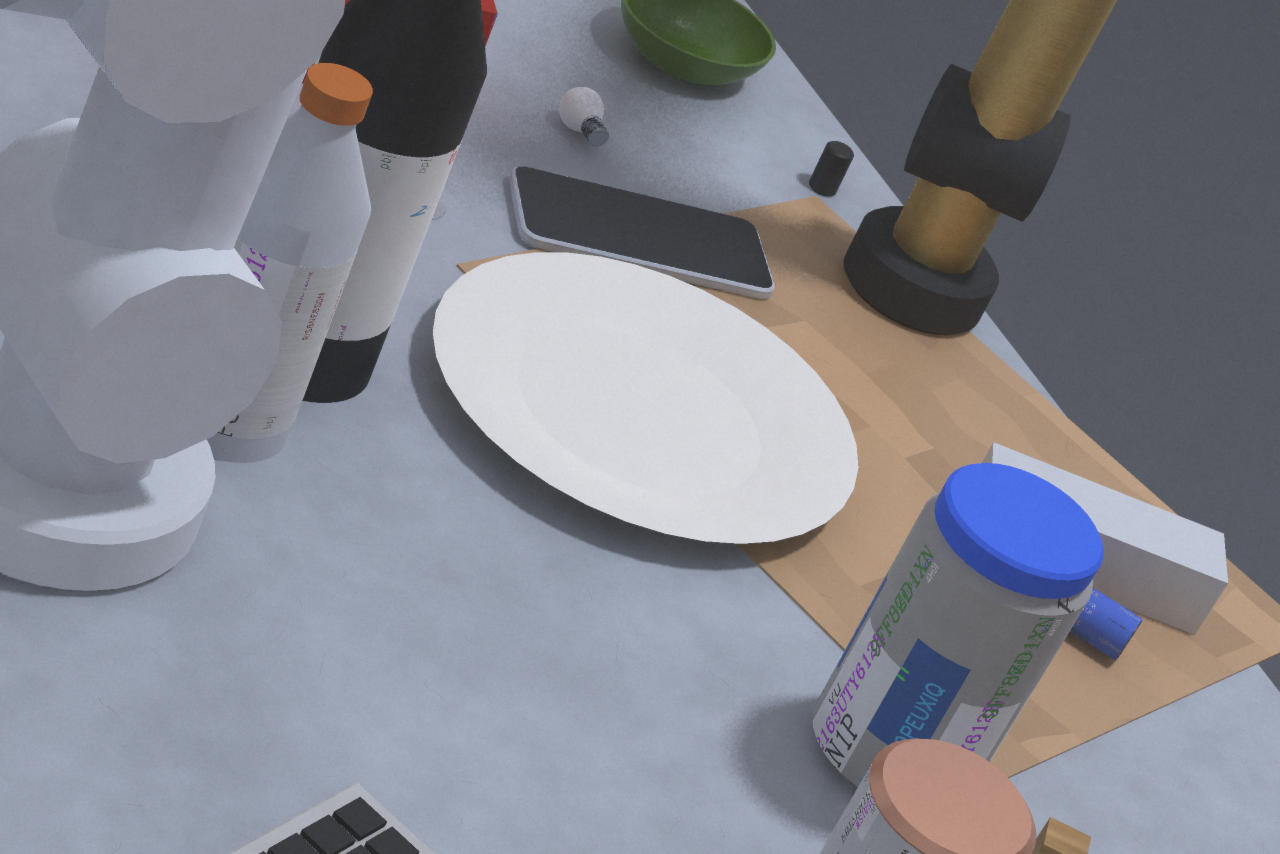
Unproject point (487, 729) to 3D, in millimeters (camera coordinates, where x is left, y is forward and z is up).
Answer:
(68, 1188, -134)

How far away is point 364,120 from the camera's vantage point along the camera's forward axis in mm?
1238

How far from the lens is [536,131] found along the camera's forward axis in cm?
162.8

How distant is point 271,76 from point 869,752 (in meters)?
0.423

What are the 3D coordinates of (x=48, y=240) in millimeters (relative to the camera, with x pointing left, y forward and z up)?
(243, 1100, 76)

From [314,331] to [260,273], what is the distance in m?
0.045

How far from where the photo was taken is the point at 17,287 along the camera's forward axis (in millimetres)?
1105

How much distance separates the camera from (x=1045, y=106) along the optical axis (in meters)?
1.529

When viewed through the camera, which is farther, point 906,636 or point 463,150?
point 463,150

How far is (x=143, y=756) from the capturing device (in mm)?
1100

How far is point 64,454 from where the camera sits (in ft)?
3.756

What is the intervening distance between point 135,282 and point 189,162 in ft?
0.175

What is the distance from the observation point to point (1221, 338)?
3225mm

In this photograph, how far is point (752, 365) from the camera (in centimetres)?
148.2

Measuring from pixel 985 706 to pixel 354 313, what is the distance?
359 mm

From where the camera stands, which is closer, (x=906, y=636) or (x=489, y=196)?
(x=906, y=636)

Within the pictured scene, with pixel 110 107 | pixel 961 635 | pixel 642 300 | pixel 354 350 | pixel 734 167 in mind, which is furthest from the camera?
pixel 734 167
